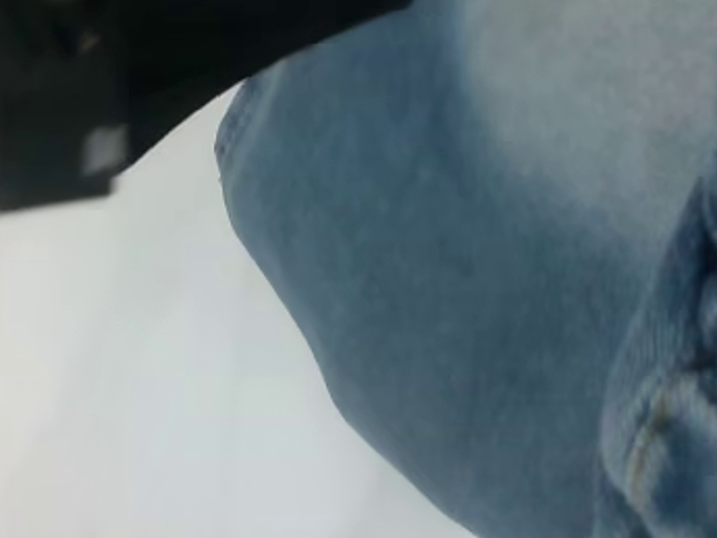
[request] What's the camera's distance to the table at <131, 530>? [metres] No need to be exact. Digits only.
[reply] 0.62
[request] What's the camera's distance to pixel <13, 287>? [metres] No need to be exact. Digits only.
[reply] 0.79
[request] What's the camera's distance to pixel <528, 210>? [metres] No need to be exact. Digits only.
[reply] 0.35
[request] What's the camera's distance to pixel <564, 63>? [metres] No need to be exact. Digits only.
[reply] 0.35
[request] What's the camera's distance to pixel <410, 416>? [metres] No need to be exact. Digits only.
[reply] 0.38
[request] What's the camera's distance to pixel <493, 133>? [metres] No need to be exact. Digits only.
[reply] 0.36
